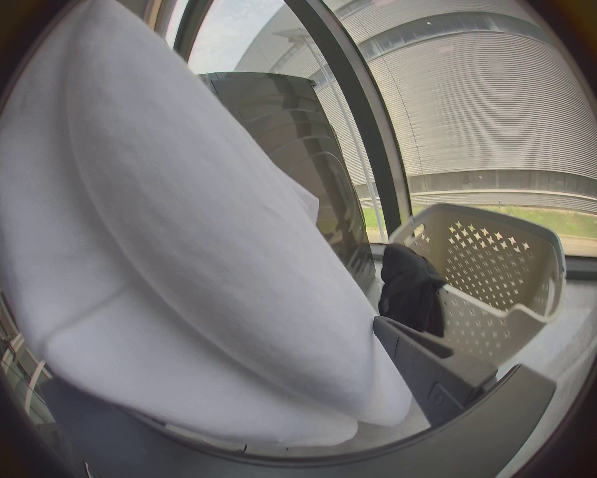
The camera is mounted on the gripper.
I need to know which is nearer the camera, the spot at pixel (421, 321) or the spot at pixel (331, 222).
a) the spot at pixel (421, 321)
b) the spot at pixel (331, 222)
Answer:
a
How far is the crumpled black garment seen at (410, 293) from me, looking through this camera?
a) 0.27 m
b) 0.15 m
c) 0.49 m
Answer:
a
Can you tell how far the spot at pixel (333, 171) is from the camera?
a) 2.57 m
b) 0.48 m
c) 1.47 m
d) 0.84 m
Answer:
b
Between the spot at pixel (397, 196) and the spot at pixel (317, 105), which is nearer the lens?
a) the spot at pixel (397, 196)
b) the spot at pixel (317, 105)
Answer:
b
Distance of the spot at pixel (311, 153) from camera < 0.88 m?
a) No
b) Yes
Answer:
b
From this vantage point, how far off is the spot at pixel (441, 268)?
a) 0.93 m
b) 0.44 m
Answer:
b
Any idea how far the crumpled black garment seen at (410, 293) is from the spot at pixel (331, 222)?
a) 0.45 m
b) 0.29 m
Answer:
b
